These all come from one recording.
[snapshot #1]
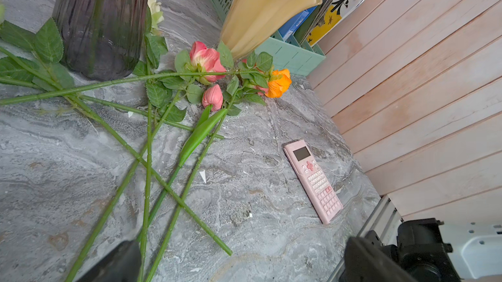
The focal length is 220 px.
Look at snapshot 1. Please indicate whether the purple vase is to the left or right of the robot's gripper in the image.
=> left
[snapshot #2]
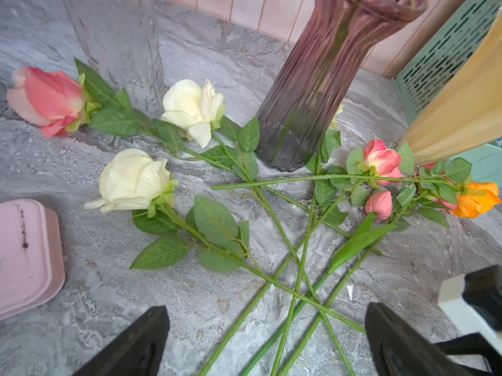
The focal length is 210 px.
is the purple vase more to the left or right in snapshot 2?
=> right
